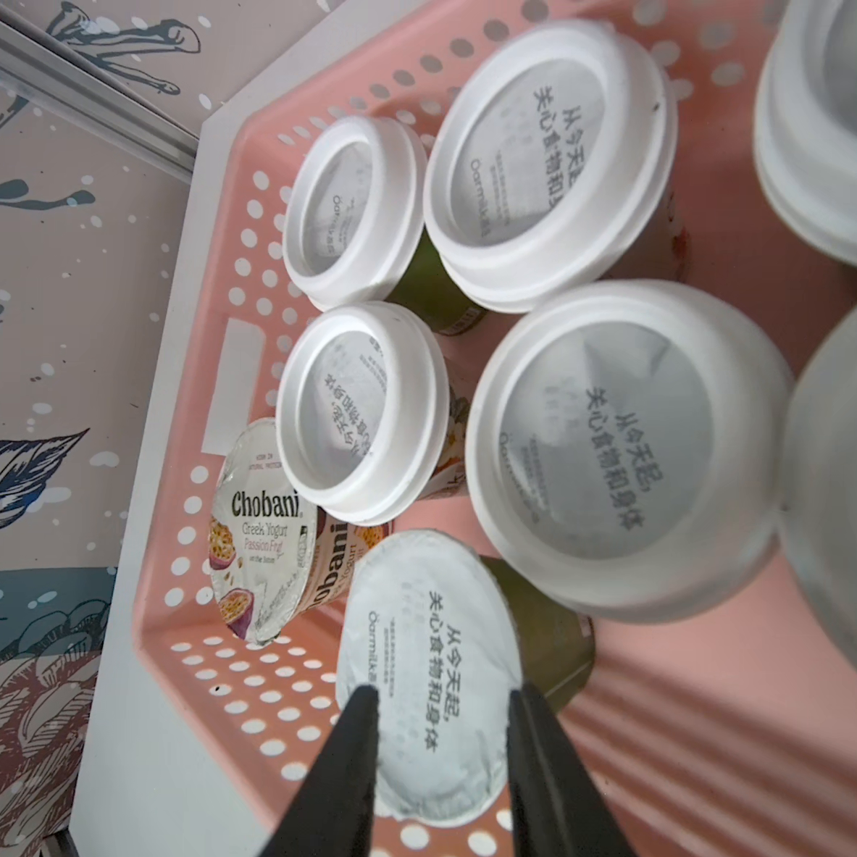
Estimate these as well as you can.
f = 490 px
Determine the axial distance between the fingertips and the small yogurt cup @ (x=372, y=396). 8.5 cm.
Which side would I find the pink basket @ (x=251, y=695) on relative to my fingers, left or right? Left.
What is the two-direction offset between the gripper axis and the small yogurt cup @ (x=372, y=396)? Left by 2.3 cm; up by 2.6 cm.
how far ahead along the gripper direction is the pink basket 6.7 cm.
